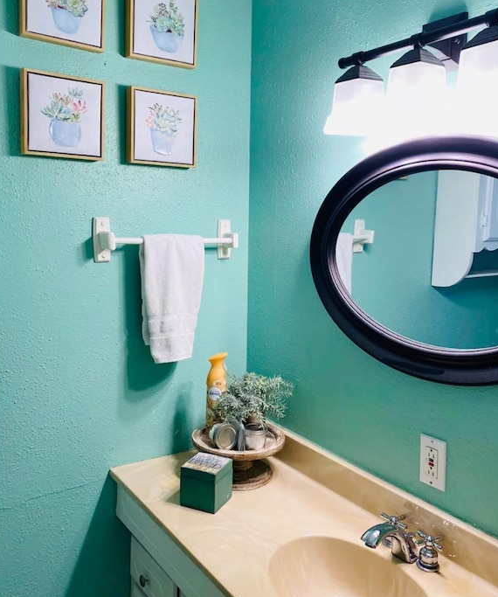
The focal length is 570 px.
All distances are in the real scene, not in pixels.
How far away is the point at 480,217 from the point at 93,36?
42.0 inches

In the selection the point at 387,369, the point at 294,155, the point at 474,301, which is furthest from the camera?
the point at 294,155

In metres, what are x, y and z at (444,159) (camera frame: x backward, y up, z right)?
(-1.18, 0.29, 0.40)

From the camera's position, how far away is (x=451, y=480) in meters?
1.24

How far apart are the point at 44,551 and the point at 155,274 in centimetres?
83

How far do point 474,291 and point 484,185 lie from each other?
211mm

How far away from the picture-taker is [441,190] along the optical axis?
1211 millimetres

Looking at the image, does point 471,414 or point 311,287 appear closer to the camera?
point 471,414

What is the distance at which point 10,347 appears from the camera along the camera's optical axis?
147 cm

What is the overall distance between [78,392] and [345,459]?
755 mm

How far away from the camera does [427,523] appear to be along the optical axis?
4.16 ft

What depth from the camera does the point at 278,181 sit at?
172 centimetres

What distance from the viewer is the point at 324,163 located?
154 centimetres

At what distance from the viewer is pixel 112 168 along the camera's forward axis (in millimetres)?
1573

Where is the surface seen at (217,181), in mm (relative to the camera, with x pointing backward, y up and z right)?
(-1769, 362, -98)

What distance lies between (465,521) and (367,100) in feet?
3.12

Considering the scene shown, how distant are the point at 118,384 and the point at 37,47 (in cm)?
90

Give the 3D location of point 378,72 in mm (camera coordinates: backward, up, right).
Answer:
(-1364, 536, 309)

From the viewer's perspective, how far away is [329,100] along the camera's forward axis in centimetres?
152

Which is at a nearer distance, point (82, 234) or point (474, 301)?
point (474, 301)

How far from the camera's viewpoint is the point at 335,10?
1.49 meters

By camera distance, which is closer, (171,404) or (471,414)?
(471,414)

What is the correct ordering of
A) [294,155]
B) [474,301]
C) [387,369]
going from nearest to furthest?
[474,301]
[387,369]
[294,155]
